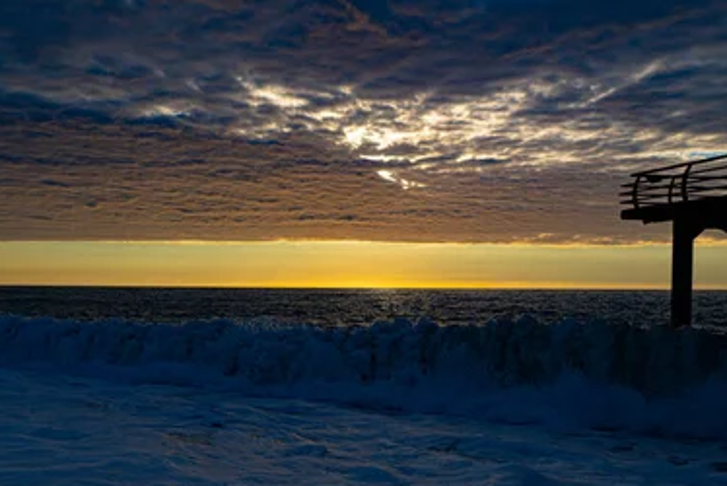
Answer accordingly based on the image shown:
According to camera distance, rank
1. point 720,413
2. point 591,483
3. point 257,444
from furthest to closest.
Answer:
point 720,413
point 257,444
point 591,483

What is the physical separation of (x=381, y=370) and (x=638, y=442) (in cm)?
597

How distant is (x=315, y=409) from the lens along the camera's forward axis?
14.3 m

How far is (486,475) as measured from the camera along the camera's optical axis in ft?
29.3

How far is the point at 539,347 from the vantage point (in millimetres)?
15656

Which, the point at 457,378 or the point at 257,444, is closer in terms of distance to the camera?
the point at 257,444

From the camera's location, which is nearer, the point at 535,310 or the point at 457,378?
the point at 457,378

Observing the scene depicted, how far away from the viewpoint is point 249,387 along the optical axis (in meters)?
16.7

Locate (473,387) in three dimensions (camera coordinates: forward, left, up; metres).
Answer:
(15.34, -2.33, -3.12)

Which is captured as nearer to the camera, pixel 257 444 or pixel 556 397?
pixel 257 444

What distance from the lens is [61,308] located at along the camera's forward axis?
2439 inches

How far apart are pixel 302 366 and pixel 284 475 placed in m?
8.44

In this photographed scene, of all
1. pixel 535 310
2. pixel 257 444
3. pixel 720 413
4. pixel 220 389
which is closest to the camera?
pixel 257 444

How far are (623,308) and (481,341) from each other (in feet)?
213

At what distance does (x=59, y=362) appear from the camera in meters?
19.0

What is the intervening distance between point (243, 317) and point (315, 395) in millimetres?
37027

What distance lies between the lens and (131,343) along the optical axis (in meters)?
18.9

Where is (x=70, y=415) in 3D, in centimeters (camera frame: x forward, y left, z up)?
(1193, 519, -306)

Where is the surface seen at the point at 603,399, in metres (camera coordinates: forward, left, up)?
(14.26, -4.66, -3.09)

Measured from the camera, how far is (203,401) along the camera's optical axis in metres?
14.5

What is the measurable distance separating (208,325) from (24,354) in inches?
228

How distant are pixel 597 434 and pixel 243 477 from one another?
7062mm

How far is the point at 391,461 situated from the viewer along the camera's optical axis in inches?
376
